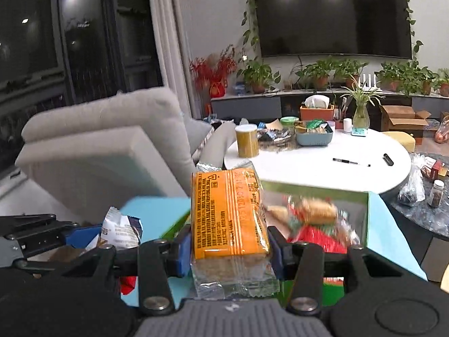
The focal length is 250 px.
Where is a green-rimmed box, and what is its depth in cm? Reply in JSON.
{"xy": [352, 202], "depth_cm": 39.5}
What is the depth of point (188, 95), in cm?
248.2
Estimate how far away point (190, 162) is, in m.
0.75
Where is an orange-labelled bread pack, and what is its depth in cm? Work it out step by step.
Pixel: (228, 220)
Endpoints: (192, 215), (263, 211)
Span in the image = √((263 − 192)² + (215 − 211)²) = 71 px
True span ≈ 3.8 cm
Distance from the camera = focal length × true span ÷ span in the image = 250 × 3.8 ÷ 71 = 13.4 cm
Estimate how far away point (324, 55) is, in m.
2.18
